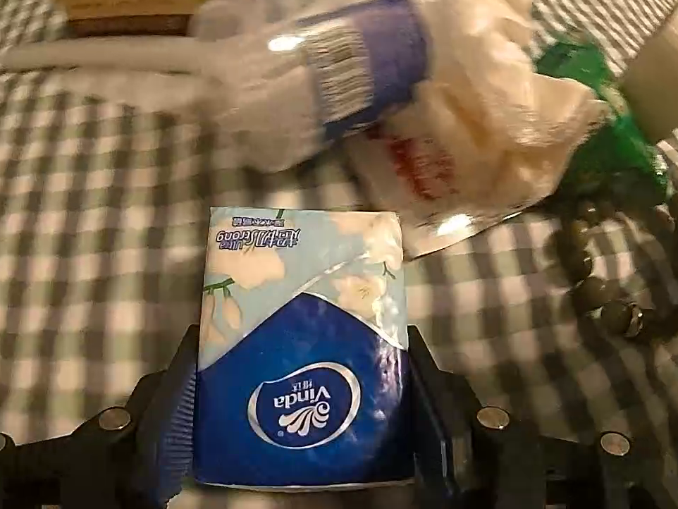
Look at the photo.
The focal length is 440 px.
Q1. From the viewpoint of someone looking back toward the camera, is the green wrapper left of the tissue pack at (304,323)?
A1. Yes

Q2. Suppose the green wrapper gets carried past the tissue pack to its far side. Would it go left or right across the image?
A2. Left

